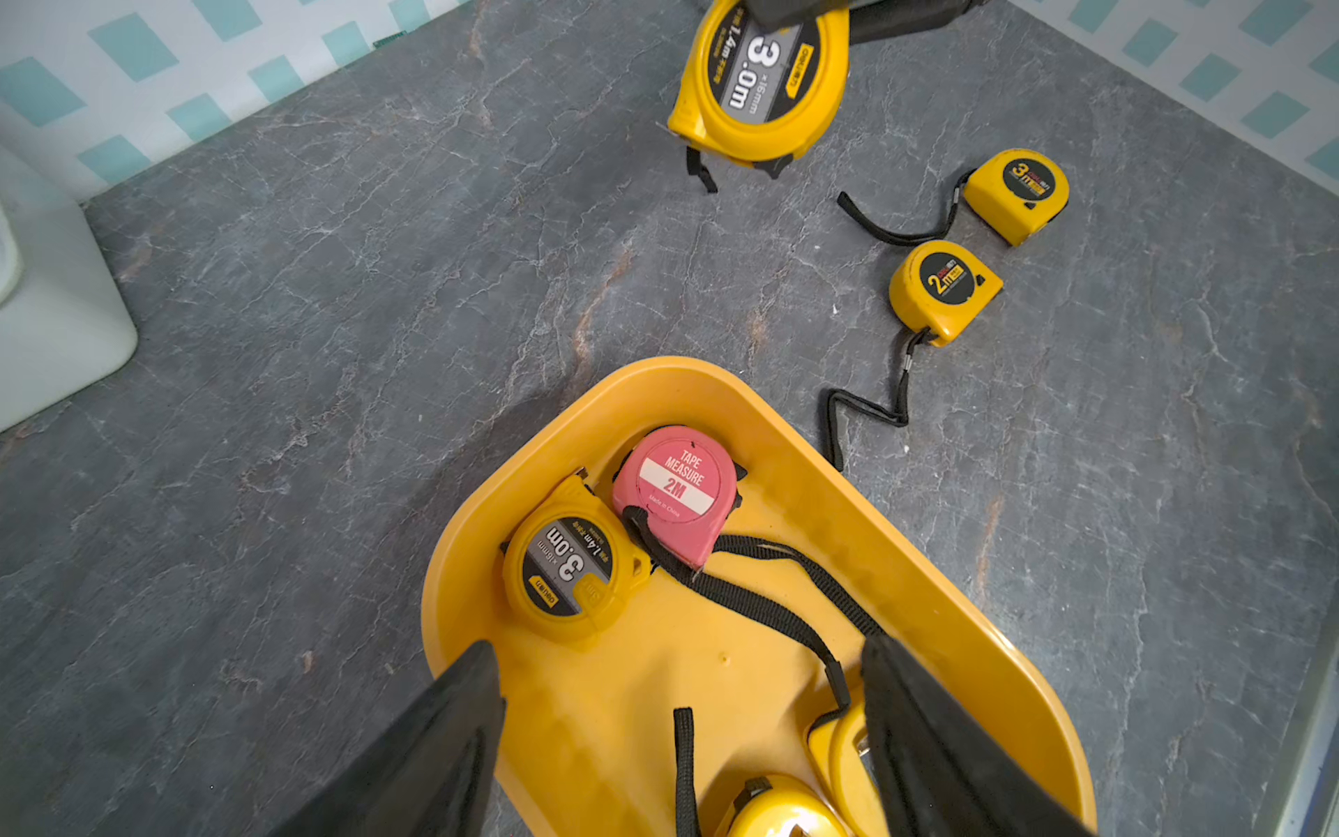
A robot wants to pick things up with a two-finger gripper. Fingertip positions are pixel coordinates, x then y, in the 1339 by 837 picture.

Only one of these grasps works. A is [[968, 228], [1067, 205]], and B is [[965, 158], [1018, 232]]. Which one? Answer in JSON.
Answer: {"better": "A", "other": "finger_hits_object"}

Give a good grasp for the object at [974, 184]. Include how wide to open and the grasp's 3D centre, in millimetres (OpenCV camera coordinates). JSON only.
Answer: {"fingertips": [[950, 169], [1053, 241]], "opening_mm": 85, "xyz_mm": [233, -135, 337]}

